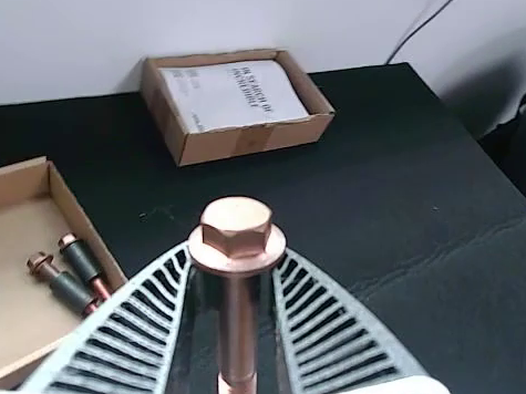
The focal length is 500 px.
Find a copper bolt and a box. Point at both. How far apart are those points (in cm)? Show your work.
Copper bolt: at (236, 245), depth ~ 11.6 cm
Box: at (224, 143), depth ~ 59.5 cm
Gap across the image ~ 8.0 cm
Depth gap = 59.5 - 11.6 = 47.9 cm
Total distance = sqrt(gap across the image**2 + depth gap**2) = sqrt(8.0**2 + 47.9**2) = 48.6 cm
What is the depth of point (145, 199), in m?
0.54
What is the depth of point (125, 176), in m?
0.55
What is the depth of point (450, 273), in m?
0.63
